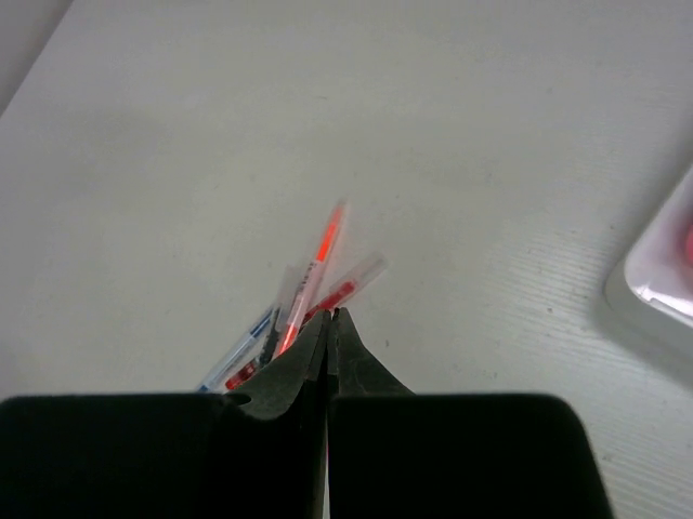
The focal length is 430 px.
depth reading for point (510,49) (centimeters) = 31.8
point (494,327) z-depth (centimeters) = 25.9
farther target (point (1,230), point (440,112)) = point (1,230)
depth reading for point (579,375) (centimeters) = 23.8
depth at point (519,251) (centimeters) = 26.9
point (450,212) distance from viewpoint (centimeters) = 29.0
